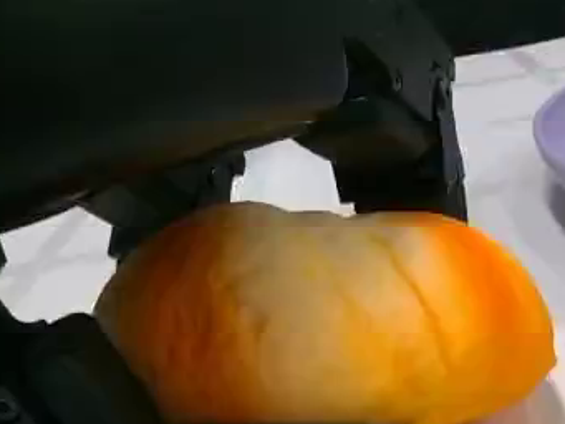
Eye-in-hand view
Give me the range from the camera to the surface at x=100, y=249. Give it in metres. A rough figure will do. Approximately 0.29 m.
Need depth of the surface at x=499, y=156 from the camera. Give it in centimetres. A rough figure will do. Looks like 29 cm.
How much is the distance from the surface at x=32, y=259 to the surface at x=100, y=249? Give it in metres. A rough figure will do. I'd say 0.03 m.
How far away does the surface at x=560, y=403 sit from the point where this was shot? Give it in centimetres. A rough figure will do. Roughly 14 cm from the viewpoint.
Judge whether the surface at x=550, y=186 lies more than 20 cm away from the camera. yes
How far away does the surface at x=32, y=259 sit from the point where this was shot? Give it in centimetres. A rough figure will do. Approximately 30 cm.
